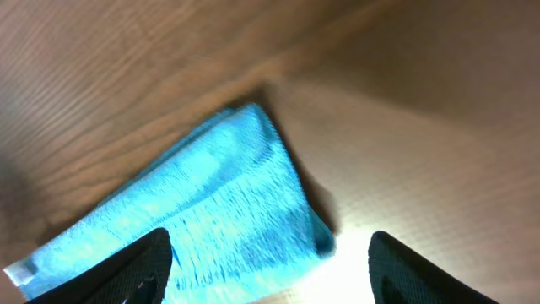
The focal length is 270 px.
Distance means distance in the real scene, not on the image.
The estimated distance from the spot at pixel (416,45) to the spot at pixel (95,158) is 26.4 cm.
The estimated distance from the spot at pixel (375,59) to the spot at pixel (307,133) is 5.8 cm.
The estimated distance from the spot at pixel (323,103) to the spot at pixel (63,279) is 28.3 cm.
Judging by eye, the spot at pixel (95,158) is 24.6 cm from the camera.
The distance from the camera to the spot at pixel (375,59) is 15.6 cm.
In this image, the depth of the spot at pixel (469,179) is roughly 14.9 cm.
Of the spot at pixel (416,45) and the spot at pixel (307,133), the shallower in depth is the spot at pixel (416,45).
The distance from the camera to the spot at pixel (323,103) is 17.0 cm.
